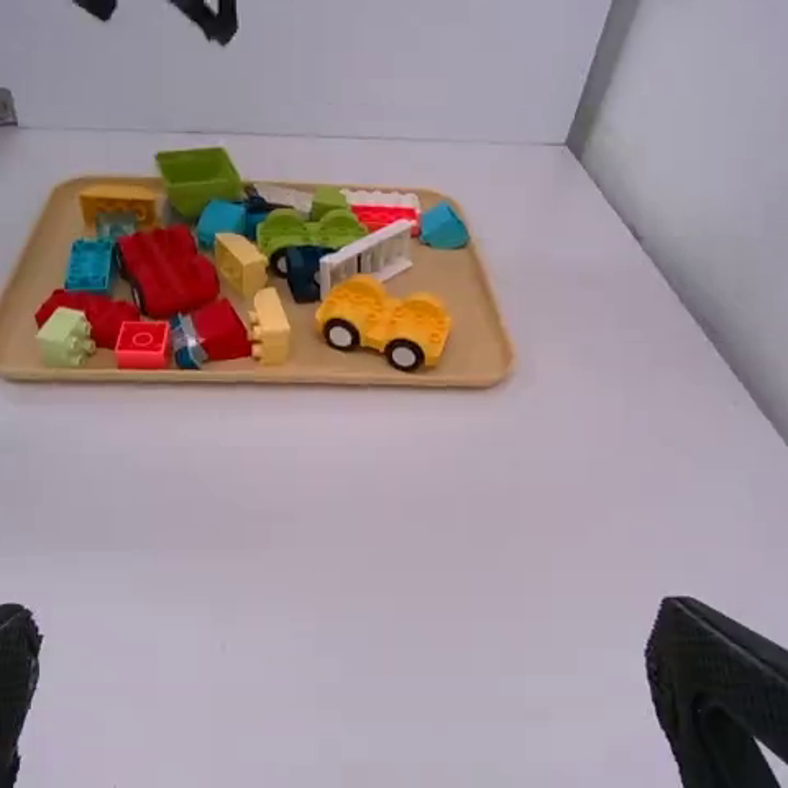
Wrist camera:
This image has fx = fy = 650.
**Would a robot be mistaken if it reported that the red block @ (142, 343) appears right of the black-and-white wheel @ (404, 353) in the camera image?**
yes

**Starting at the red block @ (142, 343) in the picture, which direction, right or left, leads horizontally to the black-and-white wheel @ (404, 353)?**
right

